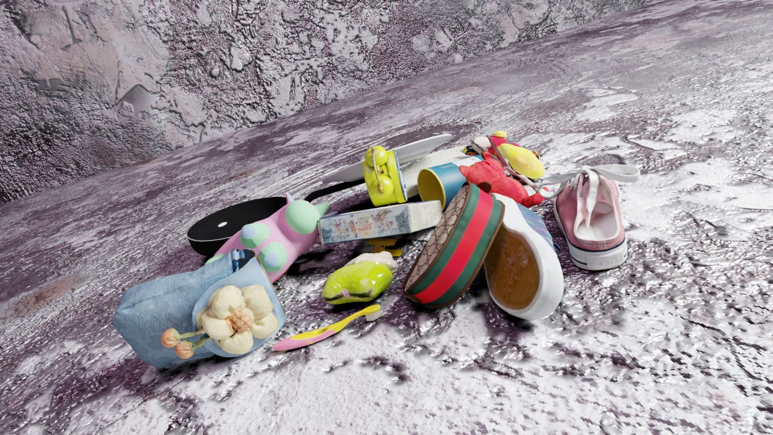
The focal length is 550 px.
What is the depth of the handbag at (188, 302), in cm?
66.4
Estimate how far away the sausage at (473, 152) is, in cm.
102.6
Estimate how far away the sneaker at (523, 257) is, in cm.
63.8
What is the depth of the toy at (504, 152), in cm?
95.5
